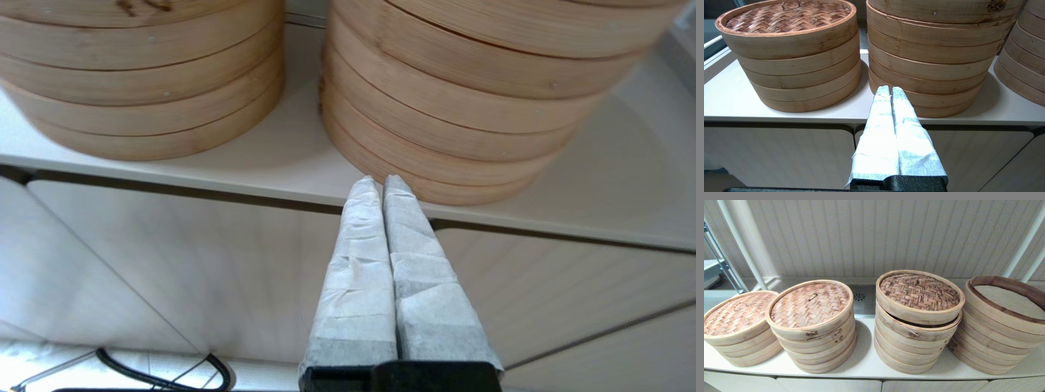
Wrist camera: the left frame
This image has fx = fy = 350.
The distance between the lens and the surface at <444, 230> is 35 cm.
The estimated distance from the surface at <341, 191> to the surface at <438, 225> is 11 cm.
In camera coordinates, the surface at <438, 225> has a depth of 35 cm.
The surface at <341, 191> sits 32 cm from the camera.
